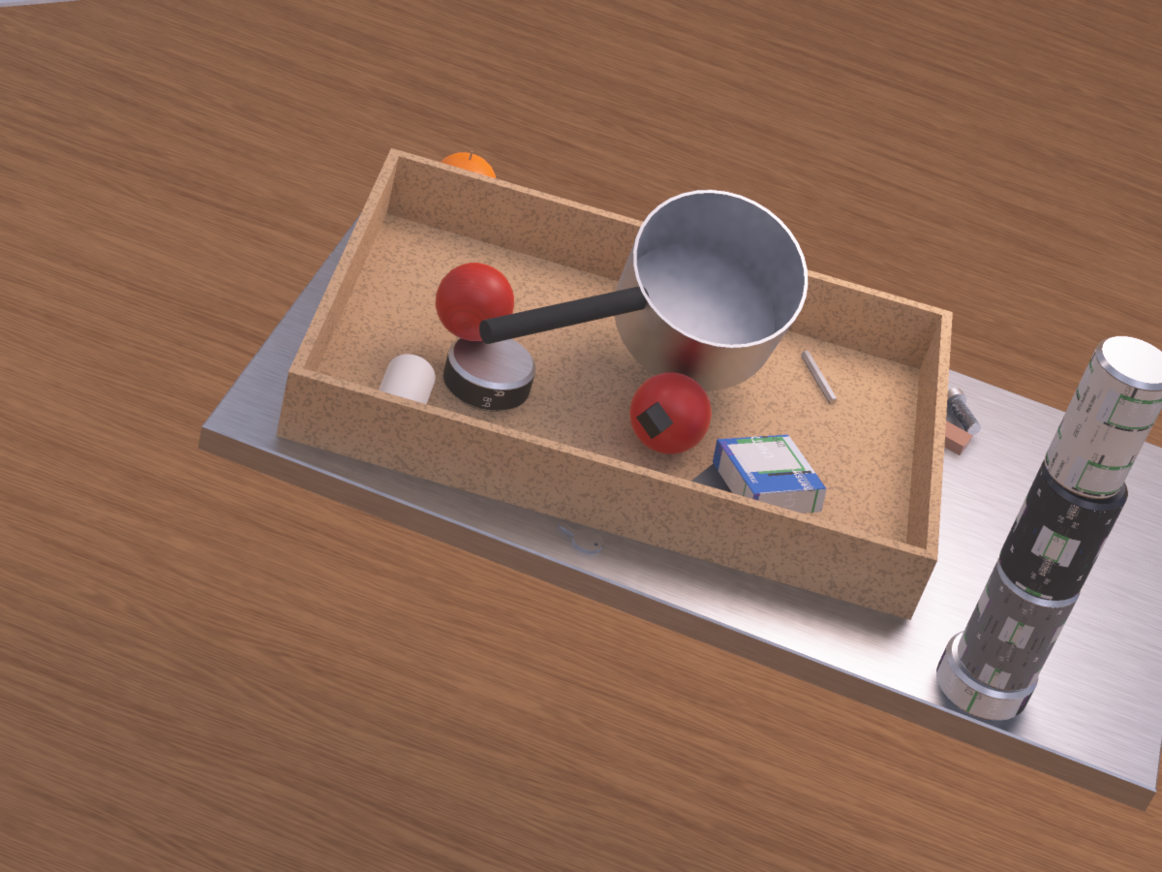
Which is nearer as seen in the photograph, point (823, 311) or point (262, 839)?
point (823, 311)

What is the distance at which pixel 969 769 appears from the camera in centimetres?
290.7

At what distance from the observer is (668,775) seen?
277.7 cm

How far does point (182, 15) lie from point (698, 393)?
2031 mm

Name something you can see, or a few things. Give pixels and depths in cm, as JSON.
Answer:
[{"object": "can", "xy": [1011, 634], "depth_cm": 192.4}, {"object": "pot", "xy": [697, 287], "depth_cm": 223.0}]

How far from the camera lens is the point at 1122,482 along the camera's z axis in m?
1.83

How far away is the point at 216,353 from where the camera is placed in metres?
3.20

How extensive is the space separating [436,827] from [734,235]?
82.7 centimetres

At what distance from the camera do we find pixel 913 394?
2.33 m

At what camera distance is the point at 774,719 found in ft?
9.50

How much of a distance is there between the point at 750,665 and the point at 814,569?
932 millimetres

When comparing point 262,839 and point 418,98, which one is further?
point 418,98

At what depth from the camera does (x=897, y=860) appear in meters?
2.76

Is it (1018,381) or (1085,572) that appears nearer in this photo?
(1085,572)

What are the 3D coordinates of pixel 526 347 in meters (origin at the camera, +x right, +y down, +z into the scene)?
(-0.054, -0.087, 2.240)

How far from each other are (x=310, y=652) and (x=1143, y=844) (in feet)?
3.54

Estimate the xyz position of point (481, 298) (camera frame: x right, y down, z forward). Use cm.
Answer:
(-9.3, -12.8, 211.8)

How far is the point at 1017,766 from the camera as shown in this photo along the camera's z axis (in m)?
2.93
